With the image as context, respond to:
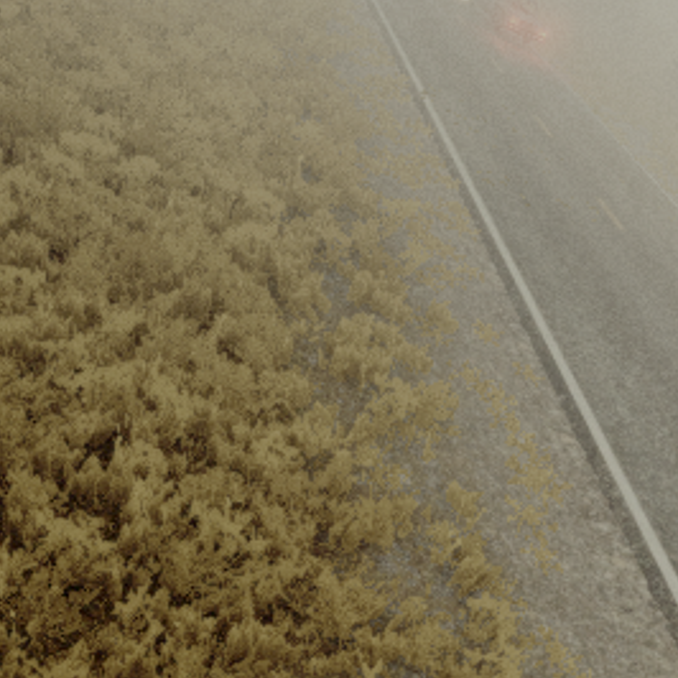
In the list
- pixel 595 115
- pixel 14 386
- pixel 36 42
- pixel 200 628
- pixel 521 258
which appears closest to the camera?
pixel 200 628

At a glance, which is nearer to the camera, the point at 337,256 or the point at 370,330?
the point at 370,330

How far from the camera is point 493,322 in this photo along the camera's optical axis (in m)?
11.7

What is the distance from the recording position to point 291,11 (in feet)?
65.2

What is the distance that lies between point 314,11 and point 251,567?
58.2ft

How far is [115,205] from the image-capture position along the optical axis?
9.91 m

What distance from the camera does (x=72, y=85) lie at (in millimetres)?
12195

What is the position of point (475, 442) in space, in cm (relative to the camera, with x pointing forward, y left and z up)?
(897, -155, -119)

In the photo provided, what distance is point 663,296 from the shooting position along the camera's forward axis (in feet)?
47.8

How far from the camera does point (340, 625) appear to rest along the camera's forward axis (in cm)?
604

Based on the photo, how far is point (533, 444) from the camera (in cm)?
916

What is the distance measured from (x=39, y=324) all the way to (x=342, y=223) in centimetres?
549

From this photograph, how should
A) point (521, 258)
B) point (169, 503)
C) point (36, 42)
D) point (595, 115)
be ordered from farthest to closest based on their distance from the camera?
point (595, 115) → point (521, 258) → point (36, 42) → point (169, 503)

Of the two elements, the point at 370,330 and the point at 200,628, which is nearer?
the point at 200,628

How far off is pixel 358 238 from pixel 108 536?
6.33 meters

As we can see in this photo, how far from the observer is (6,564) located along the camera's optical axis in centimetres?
543

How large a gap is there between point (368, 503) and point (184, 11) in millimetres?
13256

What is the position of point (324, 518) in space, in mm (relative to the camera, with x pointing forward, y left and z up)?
(7063, 107, -1603)

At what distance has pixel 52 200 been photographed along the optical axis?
9.92 metres

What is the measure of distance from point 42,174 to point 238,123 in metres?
4.10

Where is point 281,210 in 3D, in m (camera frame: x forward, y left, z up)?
(11.06, 0.69, 1.60)

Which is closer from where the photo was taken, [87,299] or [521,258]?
[87,299]
